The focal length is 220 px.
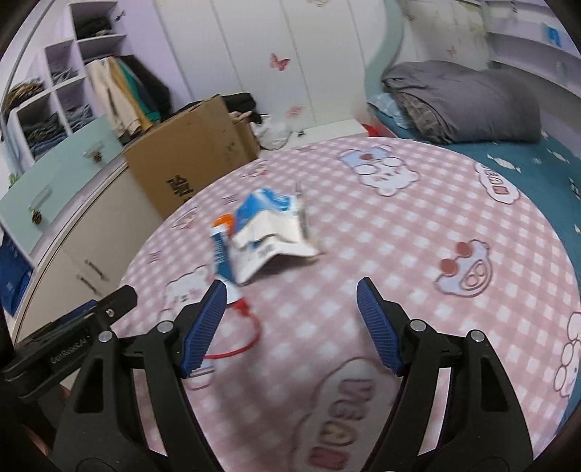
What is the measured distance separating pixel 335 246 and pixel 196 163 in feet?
2.590

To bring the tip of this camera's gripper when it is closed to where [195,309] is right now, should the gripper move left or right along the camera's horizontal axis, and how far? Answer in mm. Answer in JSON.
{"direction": "left", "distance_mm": 43}

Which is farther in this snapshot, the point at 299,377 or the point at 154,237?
the point at 154,237

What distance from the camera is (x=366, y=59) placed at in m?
1.065

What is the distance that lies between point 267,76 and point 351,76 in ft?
1.727

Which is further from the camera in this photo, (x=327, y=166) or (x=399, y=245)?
(x=327, y=166)

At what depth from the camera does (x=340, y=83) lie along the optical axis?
119.6 cm

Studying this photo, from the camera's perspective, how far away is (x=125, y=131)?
84.4 cm

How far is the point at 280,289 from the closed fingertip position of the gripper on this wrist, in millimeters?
59

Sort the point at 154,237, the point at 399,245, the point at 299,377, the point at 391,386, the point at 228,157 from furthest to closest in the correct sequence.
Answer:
the point at 228,157
the point at 154,237
the point at 399,245
the point at 299,377
the point at 391,386

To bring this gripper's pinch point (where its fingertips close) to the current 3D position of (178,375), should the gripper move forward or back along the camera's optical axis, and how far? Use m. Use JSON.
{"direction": "back", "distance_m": 0.076}

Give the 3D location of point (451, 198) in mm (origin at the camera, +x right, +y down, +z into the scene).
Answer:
(170, -26, 195)

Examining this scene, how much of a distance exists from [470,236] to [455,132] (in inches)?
32.82

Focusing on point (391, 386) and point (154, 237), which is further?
point (154, 237)

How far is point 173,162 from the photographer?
80.4cm

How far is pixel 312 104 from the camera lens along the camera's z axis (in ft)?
4.273

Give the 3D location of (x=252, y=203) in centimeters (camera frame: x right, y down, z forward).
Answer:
(-4.4, -2.2, 24.4)

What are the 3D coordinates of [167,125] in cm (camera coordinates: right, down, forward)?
(-46.8, -36.9, 69.1)

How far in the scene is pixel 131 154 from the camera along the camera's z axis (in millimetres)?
759

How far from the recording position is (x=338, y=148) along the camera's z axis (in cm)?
34.5

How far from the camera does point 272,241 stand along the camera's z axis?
18.4 cm

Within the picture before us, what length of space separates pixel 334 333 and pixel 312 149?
303 millimetres

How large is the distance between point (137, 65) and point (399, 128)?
1.559m

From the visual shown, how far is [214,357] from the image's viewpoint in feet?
0.485

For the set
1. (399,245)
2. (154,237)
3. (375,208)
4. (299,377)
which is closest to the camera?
(299,377)

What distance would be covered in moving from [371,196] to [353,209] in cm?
2.8

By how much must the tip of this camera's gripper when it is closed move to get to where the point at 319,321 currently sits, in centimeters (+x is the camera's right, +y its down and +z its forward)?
(1.9, 3.5, 2.3)
